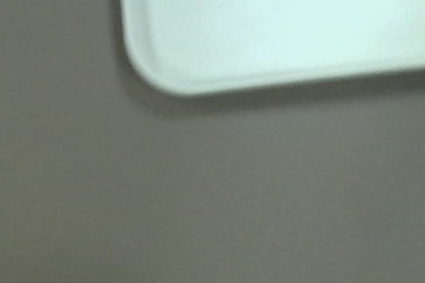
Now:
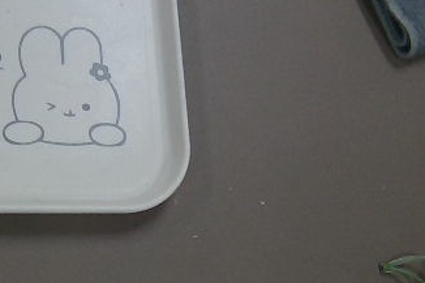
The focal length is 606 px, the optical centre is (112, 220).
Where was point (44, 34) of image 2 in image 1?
out of view
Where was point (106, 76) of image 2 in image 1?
out of view
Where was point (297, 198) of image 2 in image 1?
out of view
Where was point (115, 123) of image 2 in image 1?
out of view
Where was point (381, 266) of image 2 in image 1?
out of view
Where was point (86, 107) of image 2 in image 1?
out of view
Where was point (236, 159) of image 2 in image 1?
out of view
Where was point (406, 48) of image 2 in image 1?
out of view
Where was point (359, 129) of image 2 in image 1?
out of view
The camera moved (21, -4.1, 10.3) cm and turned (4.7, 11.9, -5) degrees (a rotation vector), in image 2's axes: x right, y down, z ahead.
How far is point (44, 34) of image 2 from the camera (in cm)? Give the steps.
Match in image 1: out of view, so can't triangulate
Depth by eye: about 30.3 cm
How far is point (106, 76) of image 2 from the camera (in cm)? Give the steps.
Match in image 1: out of view, so can't triangulate
Depth by eye: about 30.6 cm
